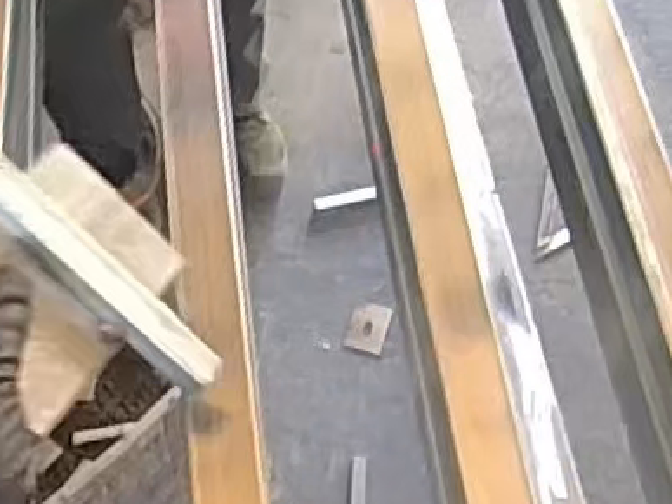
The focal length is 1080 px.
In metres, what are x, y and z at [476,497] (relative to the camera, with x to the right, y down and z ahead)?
(0.077, 0.134, 0.604)

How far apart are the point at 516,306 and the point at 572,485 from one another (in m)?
0.27

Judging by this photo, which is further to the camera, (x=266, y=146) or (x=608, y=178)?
(x=266, y=146)

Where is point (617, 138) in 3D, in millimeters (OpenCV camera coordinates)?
(187, -75, 708)

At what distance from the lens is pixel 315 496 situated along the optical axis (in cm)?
157.0

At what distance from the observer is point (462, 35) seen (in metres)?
1.98

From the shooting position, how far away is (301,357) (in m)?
1.65

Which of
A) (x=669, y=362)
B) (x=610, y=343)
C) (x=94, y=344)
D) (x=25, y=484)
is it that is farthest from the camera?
(x=610, y=343)

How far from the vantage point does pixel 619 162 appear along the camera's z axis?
69.9 cm

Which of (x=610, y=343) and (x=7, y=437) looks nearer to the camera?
(x=7, y=437)

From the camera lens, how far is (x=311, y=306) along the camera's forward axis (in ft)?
5.52

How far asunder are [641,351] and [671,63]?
1440mm

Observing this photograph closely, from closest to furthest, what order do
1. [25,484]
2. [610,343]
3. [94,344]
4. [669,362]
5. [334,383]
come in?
[25,484] → [94,344] → [669,362] → [610,343] → [334,383]

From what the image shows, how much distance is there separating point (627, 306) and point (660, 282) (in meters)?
0.04

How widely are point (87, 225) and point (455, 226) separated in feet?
0.74

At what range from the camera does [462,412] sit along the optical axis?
0.62m

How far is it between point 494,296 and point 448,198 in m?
0.98

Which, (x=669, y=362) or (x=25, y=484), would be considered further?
(x=669, y=362)

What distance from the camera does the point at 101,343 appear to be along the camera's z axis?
1.882 ft

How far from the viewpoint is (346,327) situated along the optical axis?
5.445ft

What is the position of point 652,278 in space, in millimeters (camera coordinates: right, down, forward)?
(196, 17, 667)

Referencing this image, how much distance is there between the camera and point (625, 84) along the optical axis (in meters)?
0.74

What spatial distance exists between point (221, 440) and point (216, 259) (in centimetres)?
11.0
